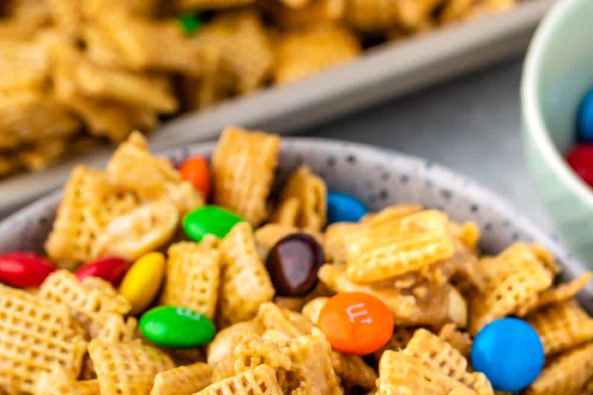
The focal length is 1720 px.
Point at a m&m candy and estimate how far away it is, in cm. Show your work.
Location: (508, 354)
Endpoints: (490, 321), (526, 387)
Apparent size = sqrt((526 - 490)^2 + (387 - 321)^2) = 75 px
Real size: about 1.4 cm
Distance from the camera = focal length * real size / apparent size = 1720 * 1.4 / 75 = 32.1 cm
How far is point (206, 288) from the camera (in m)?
0.32
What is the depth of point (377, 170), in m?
0.35
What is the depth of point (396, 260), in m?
0.31
